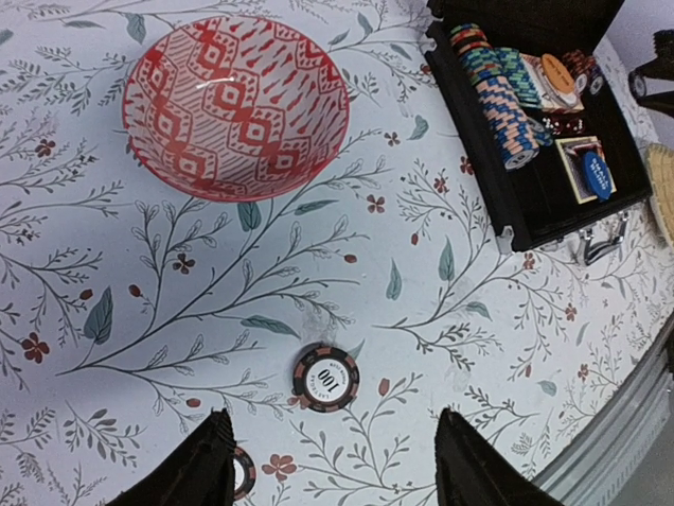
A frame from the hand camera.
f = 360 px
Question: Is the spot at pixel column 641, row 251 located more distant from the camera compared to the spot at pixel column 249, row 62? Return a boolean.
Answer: true

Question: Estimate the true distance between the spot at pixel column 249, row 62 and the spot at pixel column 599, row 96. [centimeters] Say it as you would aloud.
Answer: forty-four centimetres

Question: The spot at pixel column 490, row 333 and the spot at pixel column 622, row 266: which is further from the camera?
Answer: the spot at pixel column 622, row 266

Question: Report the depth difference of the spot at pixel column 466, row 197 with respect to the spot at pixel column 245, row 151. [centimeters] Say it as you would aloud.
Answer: six centimetres

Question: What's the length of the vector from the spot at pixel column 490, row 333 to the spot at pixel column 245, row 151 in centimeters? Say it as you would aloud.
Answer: twenty-one centimetres

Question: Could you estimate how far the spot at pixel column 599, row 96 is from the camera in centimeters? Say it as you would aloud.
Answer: thirty-six centimetres

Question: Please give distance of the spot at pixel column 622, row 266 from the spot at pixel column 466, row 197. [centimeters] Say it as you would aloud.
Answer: twenty-five centimetres

